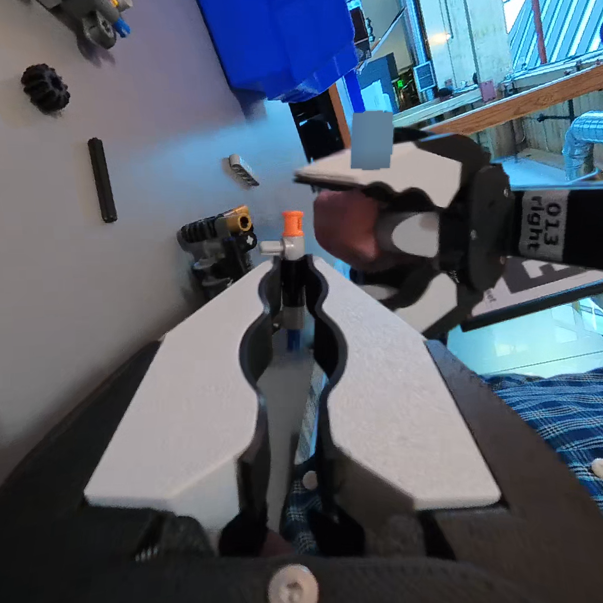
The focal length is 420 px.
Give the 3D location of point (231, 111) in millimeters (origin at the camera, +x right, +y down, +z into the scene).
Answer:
(-54, -148, 324)

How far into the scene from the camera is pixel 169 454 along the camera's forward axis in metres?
0.069

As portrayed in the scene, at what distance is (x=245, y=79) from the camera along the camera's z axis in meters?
0.326

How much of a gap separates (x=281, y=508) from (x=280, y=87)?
0.294 meters

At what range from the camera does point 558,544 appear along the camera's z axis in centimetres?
5.8

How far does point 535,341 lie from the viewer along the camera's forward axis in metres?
4.025

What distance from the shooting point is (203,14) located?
0.313 metres

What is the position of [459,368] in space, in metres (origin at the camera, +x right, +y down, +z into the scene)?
(0.033, 0.014, 0.088)

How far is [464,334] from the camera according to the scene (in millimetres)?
4373

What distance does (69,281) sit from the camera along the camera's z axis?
0.125 meters

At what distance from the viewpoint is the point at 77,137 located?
0.146 meters

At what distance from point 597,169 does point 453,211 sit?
5.064 m

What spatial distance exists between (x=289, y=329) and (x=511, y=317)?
63.2 cm

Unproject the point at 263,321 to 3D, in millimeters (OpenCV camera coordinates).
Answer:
(-9, 5, 102)

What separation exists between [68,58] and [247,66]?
19.7 cm

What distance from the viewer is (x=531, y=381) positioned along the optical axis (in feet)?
1.092

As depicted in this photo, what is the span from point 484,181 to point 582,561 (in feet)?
0.698
